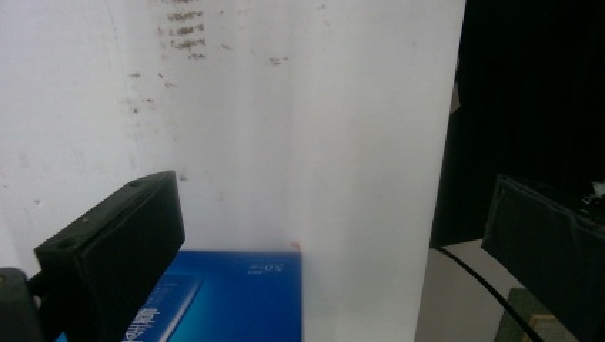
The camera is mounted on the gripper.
please estimate depth for the blue box seen at (236, 299)
Tell me briefly. 26.4 centimetres or so.
I'd like to know the distance between the blue box seen at (236, 299) and the point at (318, 277). Tell me briefly. roughly 11.3 centimetres
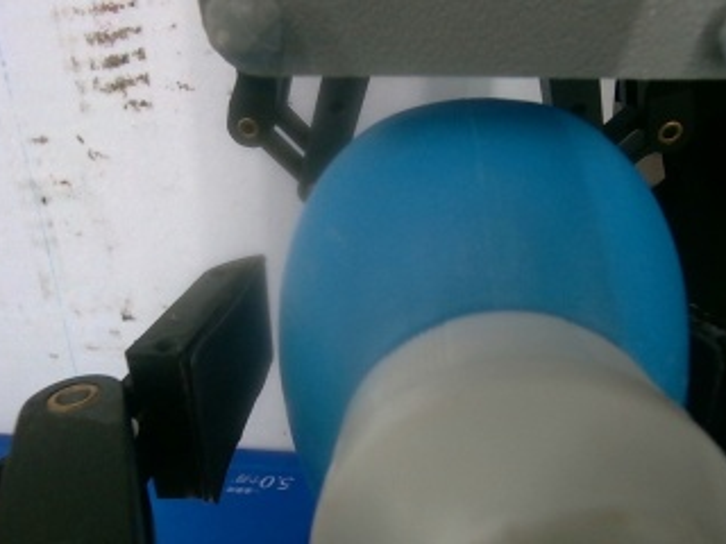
please estimate depth for the point at (611, 53)
Tell me briefly. 6.9 centimetres or so.
I'd like to know the distance between the white cap seen at (536, 452) and the point at (289, 486). Tell me briefly. roughly 24.9 centimetres
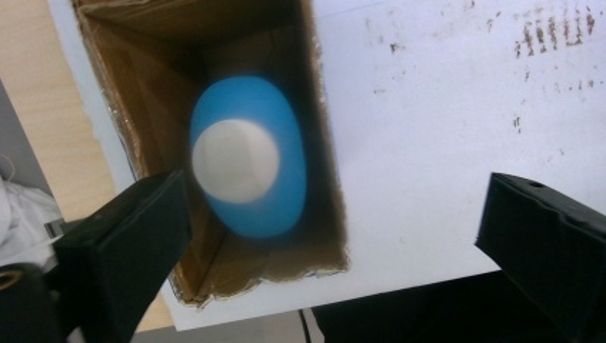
please estimate depth for the point at (216, 290)
Tell me briefly. 18.0 centimetres or so.
I'd like to know the distance between the point at (113, 172) and the brown cardboard walls seen at (130, 107). Tell me briefly. roughly 21.1 centimetres
